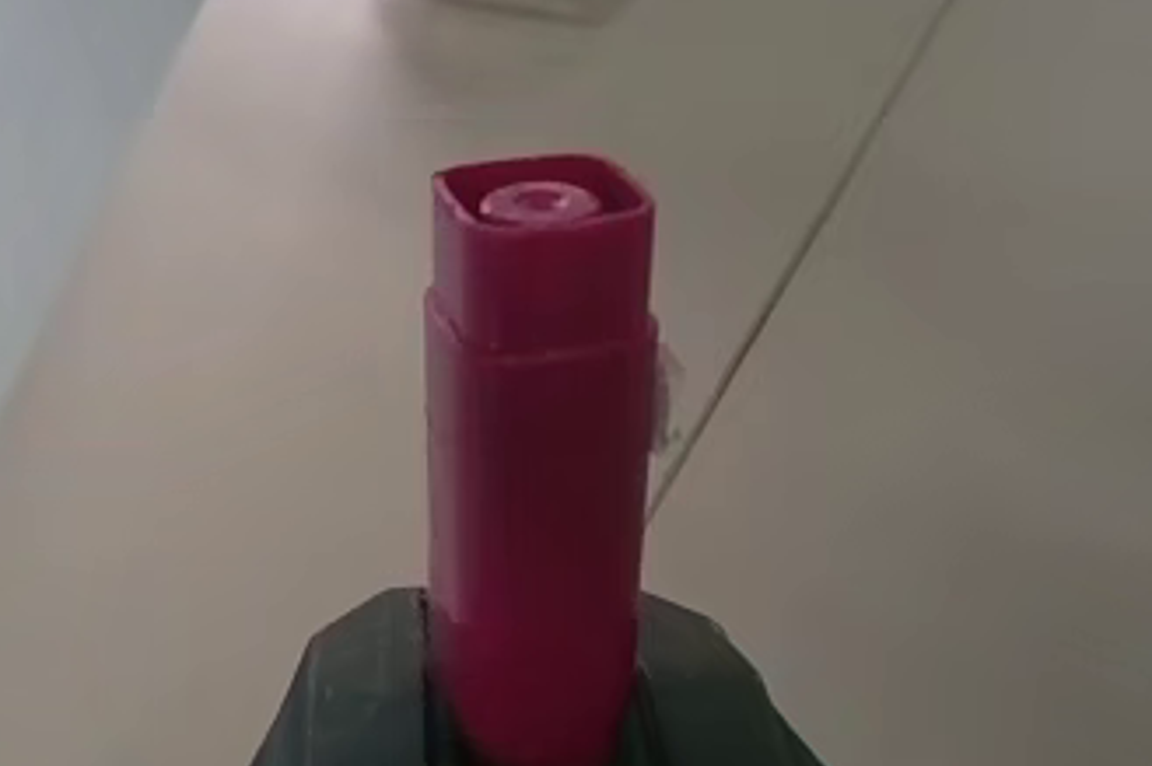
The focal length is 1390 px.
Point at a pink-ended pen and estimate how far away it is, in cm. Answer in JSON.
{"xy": [544, 421], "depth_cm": 6.6}
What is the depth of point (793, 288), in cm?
27.4
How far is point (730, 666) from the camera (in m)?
0.077
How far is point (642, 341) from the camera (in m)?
0.067
